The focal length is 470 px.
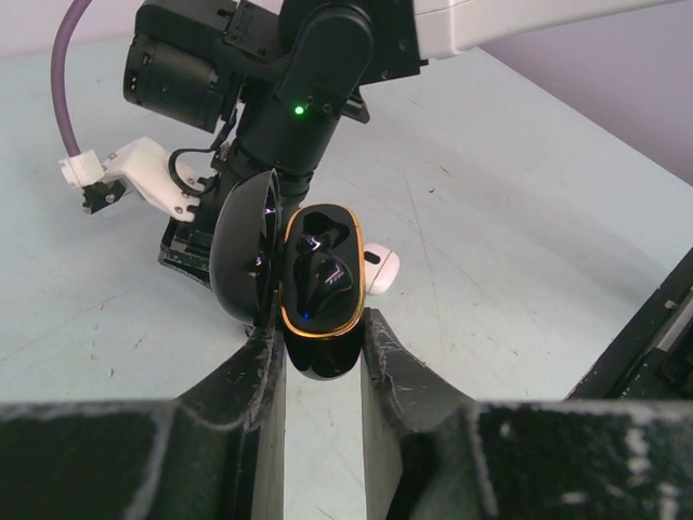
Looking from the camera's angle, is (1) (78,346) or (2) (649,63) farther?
(2) (649,63)

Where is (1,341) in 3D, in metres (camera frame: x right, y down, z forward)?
(-0.267, 0.063, 0.351)

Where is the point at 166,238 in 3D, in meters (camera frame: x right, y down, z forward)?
(-0.118, -0.014, 0.301)

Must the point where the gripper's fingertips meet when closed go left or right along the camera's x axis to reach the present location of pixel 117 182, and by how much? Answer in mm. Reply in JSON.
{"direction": "left", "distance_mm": 146}

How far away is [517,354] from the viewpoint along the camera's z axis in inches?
17.26

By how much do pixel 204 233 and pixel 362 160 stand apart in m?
0.309

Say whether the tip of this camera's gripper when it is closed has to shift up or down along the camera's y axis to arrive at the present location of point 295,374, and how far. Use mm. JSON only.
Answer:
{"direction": "down", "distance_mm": 76}

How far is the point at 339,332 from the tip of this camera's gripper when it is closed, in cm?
3.4

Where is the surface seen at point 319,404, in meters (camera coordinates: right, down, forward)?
(-0.021, 0.116, 0.372)

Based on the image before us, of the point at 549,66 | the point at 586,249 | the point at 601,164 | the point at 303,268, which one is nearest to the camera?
the point at 303,268

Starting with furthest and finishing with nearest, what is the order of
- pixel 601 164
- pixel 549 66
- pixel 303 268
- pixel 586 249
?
pixel 549 66 → pixel 601 164 → pixel 586 249 → pixel 303 268

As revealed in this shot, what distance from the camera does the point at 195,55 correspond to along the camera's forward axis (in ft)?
0.799

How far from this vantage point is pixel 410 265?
1.577ft

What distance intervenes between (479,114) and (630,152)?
0.241m

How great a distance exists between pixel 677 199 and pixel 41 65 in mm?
857

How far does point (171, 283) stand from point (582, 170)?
0.556m

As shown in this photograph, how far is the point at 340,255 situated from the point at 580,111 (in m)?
0.818

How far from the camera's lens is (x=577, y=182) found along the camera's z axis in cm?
62.8

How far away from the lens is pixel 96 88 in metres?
0.556

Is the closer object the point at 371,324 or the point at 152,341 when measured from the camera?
the point at 371,324

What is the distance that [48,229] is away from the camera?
42.1 cm

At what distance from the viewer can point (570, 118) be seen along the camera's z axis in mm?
732

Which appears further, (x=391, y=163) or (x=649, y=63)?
(x=649, y=63)

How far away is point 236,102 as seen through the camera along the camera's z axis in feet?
0.865

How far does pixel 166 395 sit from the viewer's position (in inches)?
13.85

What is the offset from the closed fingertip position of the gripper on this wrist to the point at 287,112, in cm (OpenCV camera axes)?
(-2.7, -9.9, 10.5)

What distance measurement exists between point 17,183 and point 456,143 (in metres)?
0.511
